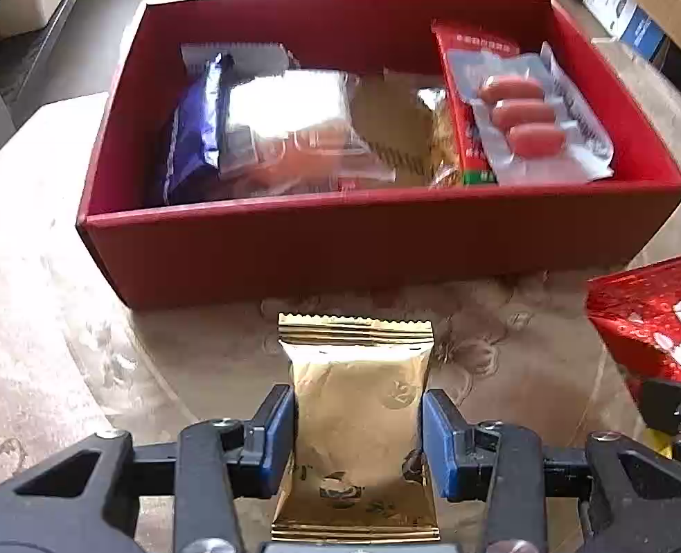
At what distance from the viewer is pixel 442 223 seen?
0.683 ft

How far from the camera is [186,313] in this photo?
0.781ft

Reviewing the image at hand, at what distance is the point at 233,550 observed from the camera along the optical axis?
62 mm

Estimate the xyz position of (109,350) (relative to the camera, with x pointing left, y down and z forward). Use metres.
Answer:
(0.109, 0.035, 0.225)

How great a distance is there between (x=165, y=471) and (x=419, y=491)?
0.074m

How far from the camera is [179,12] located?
0.279 meters

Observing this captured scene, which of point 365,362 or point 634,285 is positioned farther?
point 634,285

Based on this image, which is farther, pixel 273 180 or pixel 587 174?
pixel 587 174

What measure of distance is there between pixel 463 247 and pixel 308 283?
0.072m

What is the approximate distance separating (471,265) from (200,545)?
200 mm

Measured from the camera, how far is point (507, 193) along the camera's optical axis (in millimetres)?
197

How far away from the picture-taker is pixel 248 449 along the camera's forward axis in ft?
0.336

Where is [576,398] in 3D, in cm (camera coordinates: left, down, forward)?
(-11.2, 5.8, 22.4)

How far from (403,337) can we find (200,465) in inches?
3.30

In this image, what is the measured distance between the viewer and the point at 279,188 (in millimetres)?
216

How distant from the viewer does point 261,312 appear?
0.240 metres

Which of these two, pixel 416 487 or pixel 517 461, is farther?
pixel 416 487

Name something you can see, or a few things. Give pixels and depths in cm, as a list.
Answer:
- round bench (30, 298): 23.7 cm
- sausage pack (522, 118): 24.4 cm
- red box (383, 242): 21.4 cm
- gold packet (359, 402): 14.4 cm
